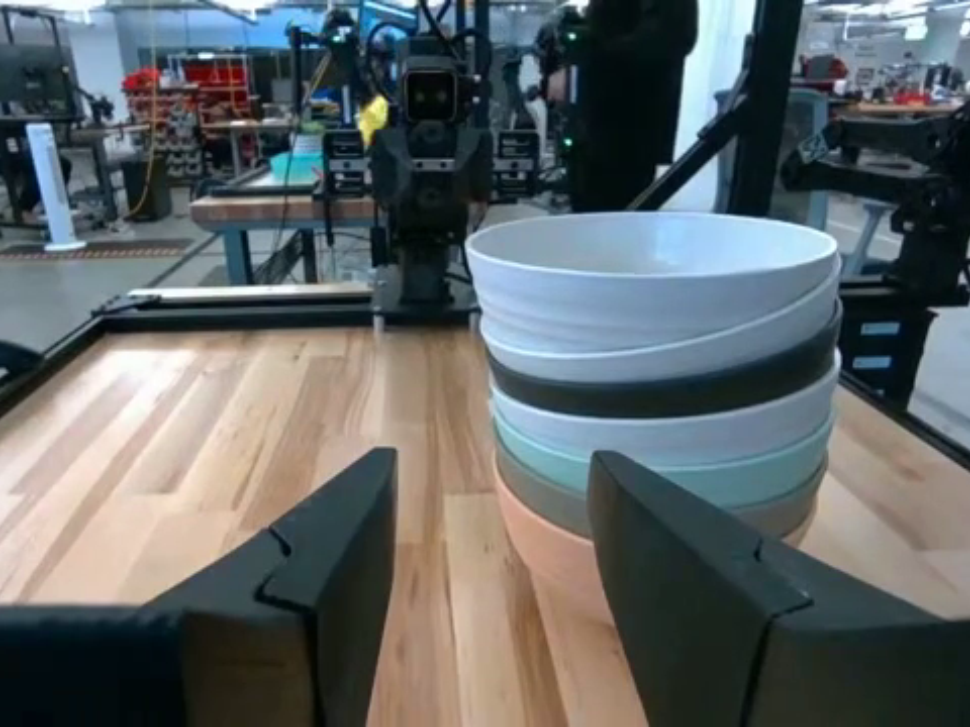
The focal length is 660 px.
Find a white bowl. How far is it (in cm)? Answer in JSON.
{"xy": [613, 281], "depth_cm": 21.9}
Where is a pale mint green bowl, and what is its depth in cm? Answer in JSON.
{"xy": [738, 483], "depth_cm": 24.4}
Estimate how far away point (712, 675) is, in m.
0.069
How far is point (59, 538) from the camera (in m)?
0.398
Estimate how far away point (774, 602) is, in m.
0.061
